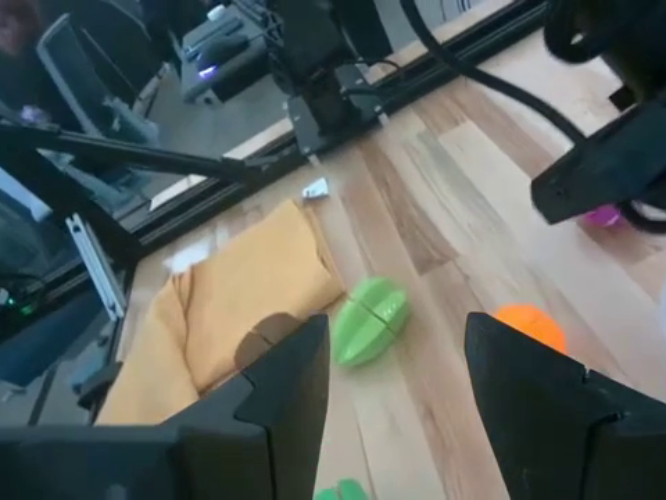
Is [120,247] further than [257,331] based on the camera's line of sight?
Yes

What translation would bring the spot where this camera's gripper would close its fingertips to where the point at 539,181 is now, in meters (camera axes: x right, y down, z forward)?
(0.068, -0.047, 0.072)

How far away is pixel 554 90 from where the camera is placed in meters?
0.475

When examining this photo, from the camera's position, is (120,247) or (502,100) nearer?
(502,100)

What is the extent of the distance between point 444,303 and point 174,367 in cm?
26.0

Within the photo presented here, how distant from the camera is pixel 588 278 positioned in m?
0.316

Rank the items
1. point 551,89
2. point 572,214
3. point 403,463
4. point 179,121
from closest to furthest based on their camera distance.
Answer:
point 572,214 → point 403,463 → point 551,89 → point 179,121

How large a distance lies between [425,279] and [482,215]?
0.082 m

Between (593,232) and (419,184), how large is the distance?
188 millimetres

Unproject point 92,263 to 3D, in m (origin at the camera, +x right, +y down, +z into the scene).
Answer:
(-0.317, 0.017, 0.611)

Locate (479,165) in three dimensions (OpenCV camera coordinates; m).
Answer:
(0.150, -0.086, 0.455)

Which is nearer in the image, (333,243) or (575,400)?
(575,400)

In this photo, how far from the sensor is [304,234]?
0.487 m

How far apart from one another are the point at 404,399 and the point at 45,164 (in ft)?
1.721

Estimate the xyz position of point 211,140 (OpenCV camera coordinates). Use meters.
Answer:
(-0.842, -0.761, 3.205)

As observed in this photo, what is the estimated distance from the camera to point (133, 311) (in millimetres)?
594

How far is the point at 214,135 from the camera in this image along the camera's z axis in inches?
128.62

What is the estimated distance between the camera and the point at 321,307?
42.3 cm

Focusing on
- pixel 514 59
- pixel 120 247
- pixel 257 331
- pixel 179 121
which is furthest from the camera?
pixel 179 121

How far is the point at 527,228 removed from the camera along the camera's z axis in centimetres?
37.2

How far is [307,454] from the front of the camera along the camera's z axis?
0.081m

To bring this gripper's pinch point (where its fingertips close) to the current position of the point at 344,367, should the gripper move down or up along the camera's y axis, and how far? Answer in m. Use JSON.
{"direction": "down", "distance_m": 0.077}

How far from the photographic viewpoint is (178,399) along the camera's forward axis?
0.407 metres

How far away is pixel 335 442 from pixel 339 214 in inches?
10.21

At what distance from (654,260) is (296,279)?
0.297m

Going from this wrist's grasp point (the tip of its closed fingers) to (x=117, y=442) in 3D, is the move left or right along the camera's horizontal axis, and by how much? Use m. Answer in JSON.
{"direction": "left", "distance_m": 0.033}

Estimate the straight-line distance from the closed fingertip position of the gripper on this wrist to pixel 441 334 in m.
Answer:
0.252
